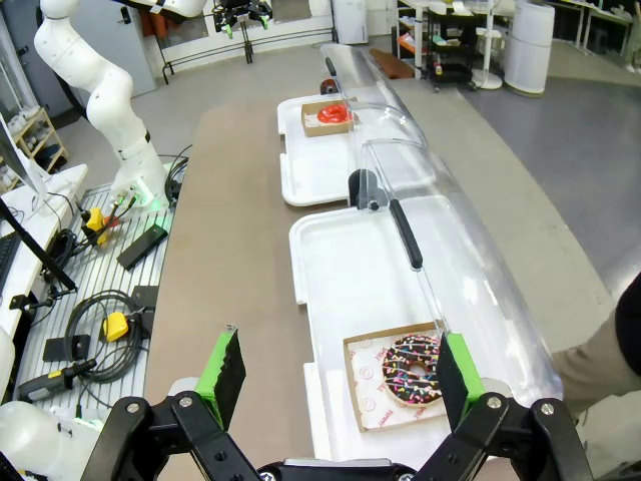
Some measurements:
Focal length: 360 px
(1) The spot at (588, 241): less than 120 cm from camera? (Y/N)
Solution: N
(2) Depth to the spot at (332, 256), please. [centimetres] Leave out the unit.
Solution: 61.0
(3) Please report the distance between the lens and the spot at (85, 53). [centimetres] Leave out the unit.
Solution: 68.7
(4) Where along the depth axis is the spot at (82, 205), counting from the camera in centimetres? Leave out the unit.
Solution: 106.9
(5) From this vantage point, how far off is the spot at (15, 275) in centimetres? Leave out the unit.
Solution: 79.9
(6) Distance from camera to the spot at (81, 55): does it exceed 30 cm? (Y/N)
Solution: Y
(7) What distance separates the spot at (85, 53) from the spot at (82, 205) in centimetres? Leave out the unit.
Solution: 56.6
